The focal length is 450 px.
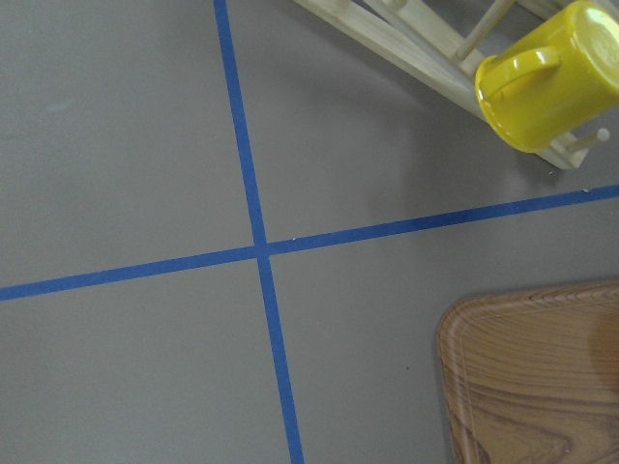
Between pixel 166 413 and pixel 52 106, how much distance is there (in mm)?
262

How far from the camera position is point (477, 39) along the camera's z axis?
0.287m

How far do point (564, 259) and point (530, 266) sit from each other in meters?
0.028

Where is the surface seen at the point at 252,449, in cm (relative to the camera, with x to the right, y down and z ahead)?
(-4.4, 16.9, 35.1)

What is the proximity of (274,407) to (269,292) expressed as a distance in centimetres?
9.0

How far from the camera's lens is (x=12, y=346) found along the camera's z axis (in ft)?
1.156

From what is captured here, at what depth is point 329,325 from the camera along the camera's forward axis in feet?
1.167

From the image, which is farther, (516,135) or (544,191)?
(544,191)

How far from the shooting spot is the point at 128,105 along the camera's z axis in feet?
1.191

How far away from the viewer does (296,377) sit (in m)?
0.353

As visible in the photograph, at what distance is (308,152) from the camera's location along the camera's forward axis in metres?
0.363

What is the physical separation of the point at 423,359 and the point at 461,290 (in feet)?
0.205

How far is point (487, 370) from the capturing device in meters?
0.342

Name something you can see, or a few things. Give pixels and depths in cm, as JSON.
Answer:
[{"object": "yellow cup", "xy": [546, 78], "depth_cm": 26.3}]

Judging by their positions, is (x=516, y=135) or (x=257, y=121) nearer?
(x=516, y=135)

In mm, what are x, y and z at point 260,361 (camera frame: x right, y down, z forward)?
(-39, 100, 354)

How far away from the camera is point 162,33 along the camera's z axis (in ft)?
1.202

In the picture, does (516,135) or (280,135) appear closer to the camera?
(516,135)
